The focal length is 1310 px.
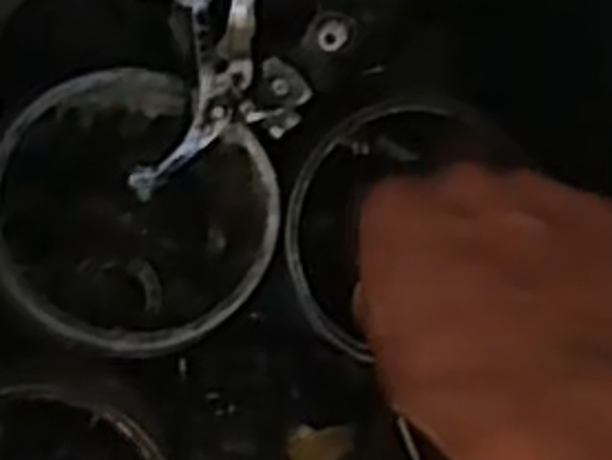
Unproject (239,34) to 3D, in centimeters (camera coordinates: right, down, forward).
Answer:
(-2.4, -6.9, 47.0)

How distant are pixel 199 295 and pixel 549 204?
0.138 meters

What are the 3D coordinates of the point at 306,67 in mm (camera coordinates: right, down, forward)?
(-1, -56, 462)

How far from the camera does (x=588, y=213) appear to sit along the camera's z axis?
1.400 feet

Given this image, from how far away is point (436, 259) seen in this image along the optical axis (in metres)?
0.416

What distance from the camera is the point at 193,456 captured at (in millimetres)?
579

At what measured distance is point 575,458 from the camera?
1.240 ft

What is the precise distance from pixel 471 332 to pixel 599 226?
0.057 metres

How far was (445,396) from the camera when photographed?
1.327ft

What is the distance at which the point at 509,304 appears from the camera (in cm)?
40.1

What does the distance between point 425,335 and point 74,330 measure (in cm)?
12.1

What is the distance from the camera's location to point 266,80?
0.463m

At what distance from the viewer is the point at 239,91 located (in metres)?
0.461

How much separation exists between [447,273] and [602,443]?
0.230 feet

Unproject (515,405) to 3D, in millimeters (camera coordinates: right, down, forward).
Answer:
(61, 52, 391)

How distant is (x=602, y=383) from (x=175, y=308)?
0.168 m

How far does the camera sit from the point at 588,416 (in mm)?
382
